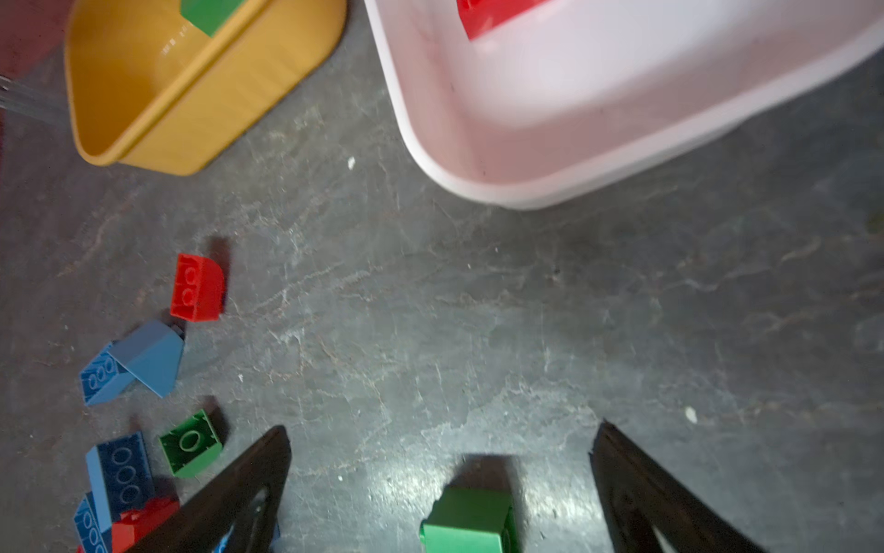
To push the red oblong plastic brick at pixel (198, 292) away from the gripper, which side of it should your hand go on, left or right, as seen from the camera?
1: left
2: right
2: right
If the camera rolled a full turn around its lens axis, which side of the image would the blue brick at pixel (118, 467) be on, left or right?
1: left
2: right
1: left
